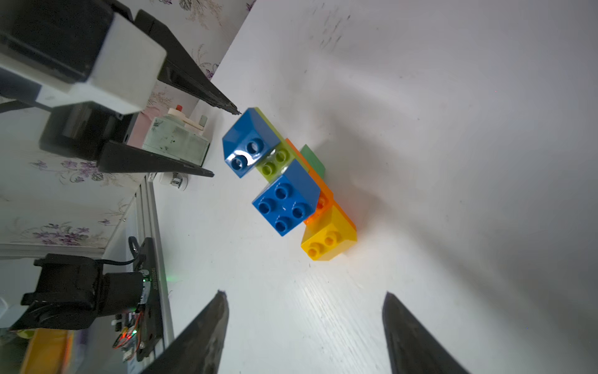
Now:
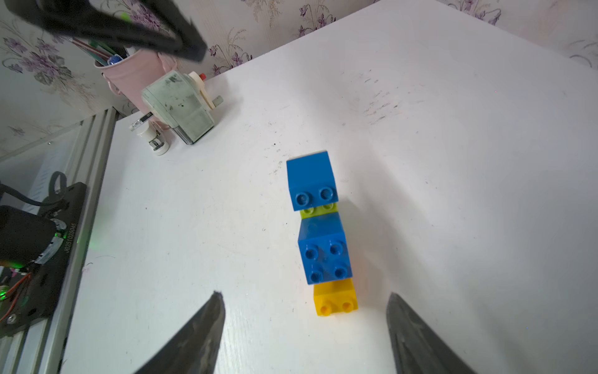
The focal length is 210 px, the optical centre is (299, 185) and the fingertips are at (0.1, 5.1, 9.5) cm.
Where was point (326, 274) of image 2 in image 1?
[288, 219]
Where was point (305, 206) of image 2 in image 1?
[243, 169]
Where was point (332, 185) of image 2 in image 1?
[258, 137]
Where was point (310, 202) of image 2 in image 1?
[245, 163]
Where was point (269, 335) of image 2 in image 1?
[297, 293]
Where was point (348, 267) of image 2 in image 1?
[301, 204]
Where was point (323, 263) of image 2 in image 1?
[281, 211]
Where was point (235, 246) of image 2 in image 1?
[253, 232]
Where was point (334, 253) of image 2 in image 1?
[283, 198]
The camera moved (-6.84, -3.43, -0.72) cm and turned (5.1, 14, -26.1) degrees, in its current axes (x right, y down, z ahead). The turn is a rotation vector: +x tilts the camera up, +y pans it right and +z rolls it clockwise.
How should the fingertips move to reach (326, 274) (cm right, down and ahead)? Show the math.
Match in image 1: (288, 219)
Lens distortion: small
Corrected for the turn = (288, 219) rotated by (-5.1, -14, 26.1) degrees = (216, 219)
Disparity in x = 216 - 326 = -110 px
Pixels from centre = 216 - 299 = -83 px
Depth = (focal length * move right - pixels from centre * move ahead) / disparity = (210 * (-6.84) - (-83) * (-0.72)) / (-110) = (-1436.4 - 59.76) / (-110) = -1496.16 / (-110) = 13.6 cm
Right of the camera: about 1.8 cm
Down from the camera: about 5.4 cm
From the fingertips = (right, down, depth) - fingertips = (1.8, 5.4, 13.6) - (0.1, 5.1, 9.5) = (1.7, 0.3, 4.1) cm
Would closing now pinch that exact spot? no
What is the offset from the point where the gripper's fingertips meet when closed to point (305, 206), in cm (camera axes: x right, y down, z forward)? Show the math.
Match in image 1: (243, 169)
Lens distortion: small
Corrected for the turn = (243, 169) rotated by (-5.1, -14, 26.1) degrees = (196, 149)
Disparity in x = 196 - 305 = -109 px
Pixels from centre = 196 - 299 = -103 px
Depth = (focal length * move right - pixels from centre * move ahead) / disparity = (210 * (-6.84) - (-103) * (-0.72)) / (-109) = (-1436.4 - 74.16) / (-109) = -1510.56 / (-109) = 13.9 cm
Right of the camera = (x - centre x) * depth / focal length = (305 - 299) * 13.9 / 210 = 0.4 cm
Down from the camera = (y - centre y) * depth / focal length = (206 - 185) * 13.9 / 210 = 1.4 cm
From the fingertips = (right, down, depth) - fingertips = (0.4, 1.4, 13.9) - (0.1, 5.1, 9.5) = (0.3, -3.7, 4.4) cm
Would closing now pinch that exact spot? no
